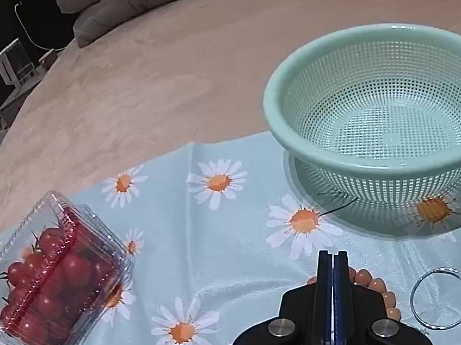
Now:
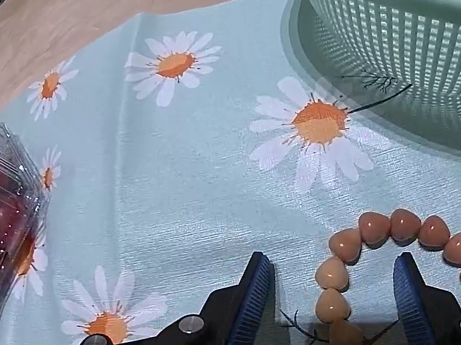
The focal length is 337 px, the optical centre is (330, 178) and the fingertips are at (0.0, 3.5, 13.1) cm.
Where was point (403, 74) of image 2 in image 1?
[353, 193]
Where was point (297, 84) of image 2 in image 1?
[292, 199]
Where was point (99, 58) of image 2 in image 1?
[164, 171]
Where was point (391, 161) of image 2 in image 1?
[342, 241]
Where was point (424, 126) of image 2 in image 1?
[363, 221]
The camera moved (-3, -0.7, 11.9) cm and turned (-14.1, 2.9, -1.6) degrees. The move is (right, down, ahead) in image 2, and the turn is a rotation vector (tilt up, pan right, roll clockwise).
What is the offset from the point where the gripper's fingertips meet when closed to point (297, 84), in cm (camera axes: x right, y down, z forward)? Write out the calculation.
Match in image 1: (292, 199)
Lens distortion: too large to triangulate
Depth ≈ 16.1 cm
Right of the camera ≈ -1.6 cm
Down from the camera ≈ -4.7 cm
Offset = (right, down, depth) − fingertips = (-1.6, -4.7, 16.1) − (0.0, 3.5, 13.1) = (-1.6, -8.2, 3.0) cm
Is that point where the fingertips would close? no
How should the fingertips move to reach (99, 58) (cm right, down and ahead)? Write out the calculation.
Match in image 1: (164, 171)
Lens distortion: too large to triangulate
Depth ≈ 18.1 cm
Right of the camera ≈ -15.9 cm
Down from the camera ≈ -8.3 cm
Offset = (right, down, depth) − fingertips = (-15.9, -8.3, 18.1) − (0.0, 3.5, 13.1) = (-15.9, -11.8, 5.0) cm
Is that point where the fingertips would close? no
